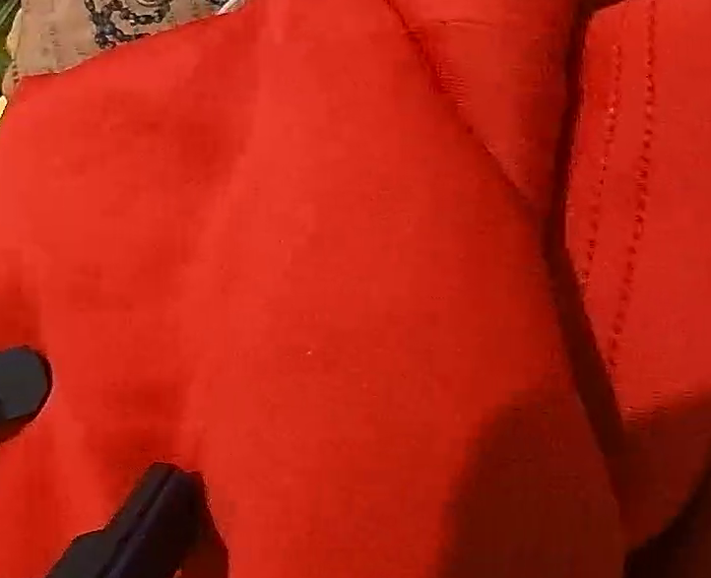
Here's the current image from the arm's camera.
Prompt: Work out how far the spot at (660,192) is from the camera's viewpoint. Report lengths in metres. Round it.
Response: 0.09 m.

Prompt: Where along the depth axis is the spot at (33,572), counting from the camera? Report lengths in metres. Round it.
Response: 0.12 m.

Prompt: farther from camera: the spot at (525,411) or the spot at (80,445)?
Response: The spot at (80,445).

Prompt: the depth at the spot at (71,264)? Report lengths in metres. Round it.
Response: 0.15 m.

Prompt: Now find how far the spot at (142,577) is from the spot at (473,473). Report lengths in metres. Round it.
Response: 0.05 m.

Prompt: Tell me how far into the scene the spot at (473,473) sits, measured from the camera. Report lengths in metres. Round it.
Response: 0.07 m.

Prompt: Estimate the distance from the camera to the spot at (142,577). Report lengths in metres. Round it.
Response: 0.08 m.

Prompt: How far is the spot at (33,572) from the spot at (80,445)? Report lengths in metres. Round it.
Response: 0.04 m.

